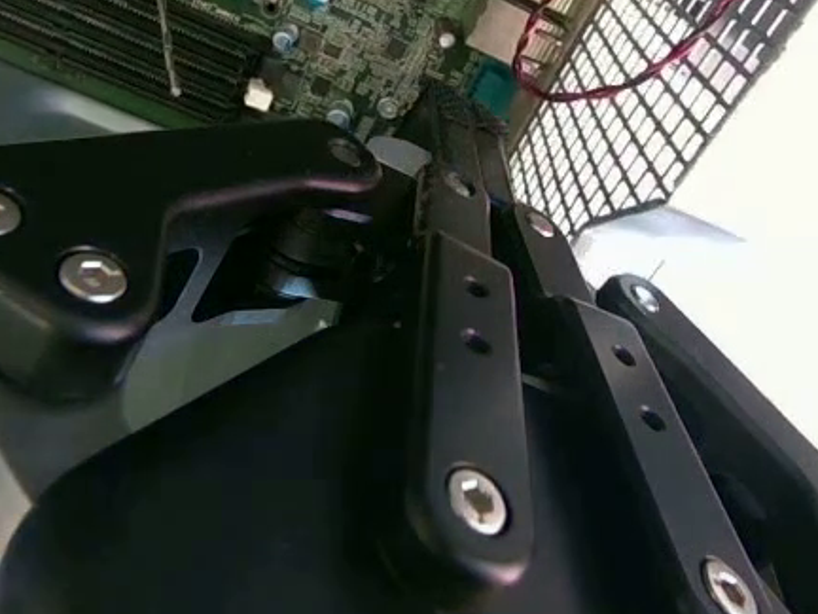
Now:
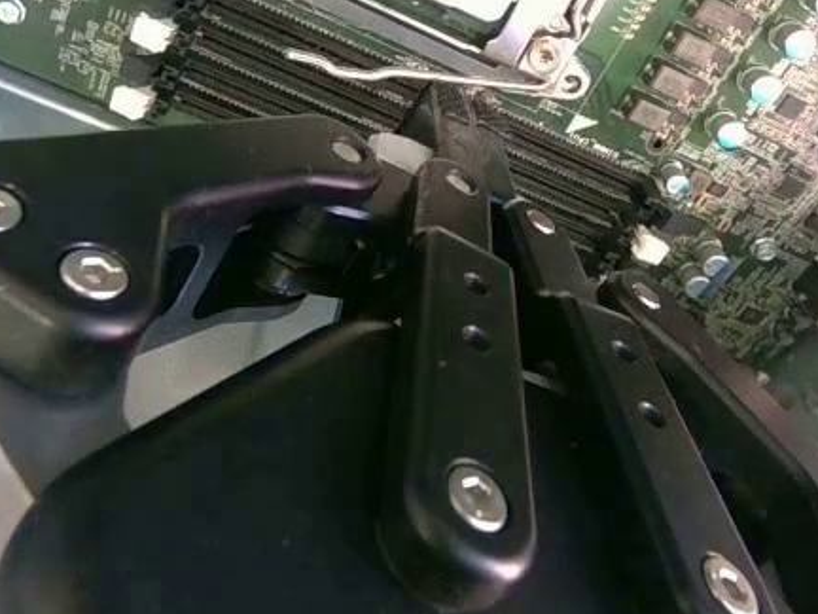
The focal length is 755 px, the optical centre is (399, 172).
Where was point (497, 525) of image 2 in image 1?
on the gripper
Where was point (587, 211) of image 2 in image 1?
[220, 70]
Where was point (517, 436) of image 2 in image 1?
on the gripper
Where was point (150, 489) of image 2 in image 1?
on the gripper
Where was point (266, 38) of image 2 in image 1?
out of view
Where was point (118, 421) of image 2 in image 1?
on the gripper
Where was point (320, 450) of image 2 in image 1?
on the gripper
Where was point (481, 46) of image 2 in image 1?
out of view
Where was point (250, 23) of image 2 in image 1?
out of view
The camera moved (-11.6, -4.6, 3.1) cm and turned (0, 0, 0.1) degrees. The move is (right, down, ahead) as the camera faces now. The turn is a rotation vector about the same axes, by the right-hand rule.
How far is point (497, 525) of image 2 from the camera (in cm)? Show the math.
Match in image 1: it moves with the camera, so can't triangulate
Depth by eye ≈ 6.1 cm
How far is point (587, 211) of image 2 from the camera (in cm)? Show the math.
Match in image 1: (220, 70)
Lens distortion: small
Corrected for the turn = (220, 70) rotated by (0, 0, -0.1) degrees = (220, 70)
Disparity in x = 220 - 587 = -367 px
Pixels from centre = 220 - 399 = -179 px
Depth = (focal length · move right - pixels from centre · move ahead) / disparity = (755 · (-11.6) - (-179) · 3.1) / (-367) = (-8758 - (-554.9)) / (-367) = -8203.1 / (-367) = 22.4 cm
